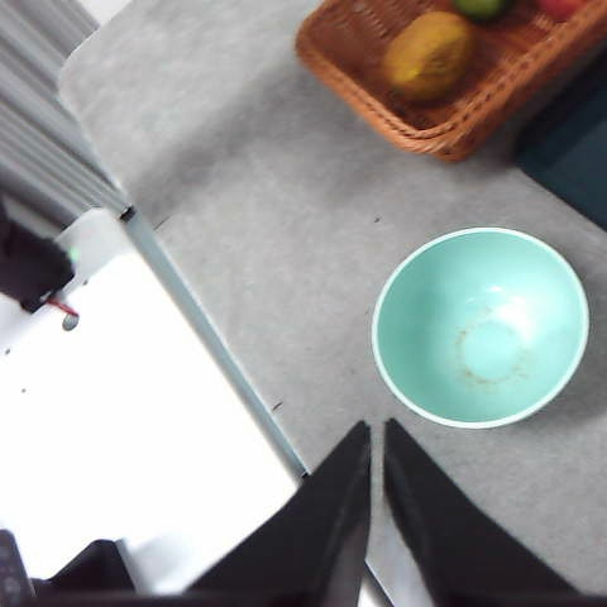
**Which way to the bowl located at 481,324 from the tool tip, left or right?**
Right, no doubt.

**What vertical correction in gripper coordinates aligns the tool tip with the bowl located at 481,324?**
It's 7.7 centimeters down in the gripper's frame.

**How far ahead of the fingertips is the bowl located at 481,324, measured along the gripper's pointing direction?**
23.9 centimeters or so.

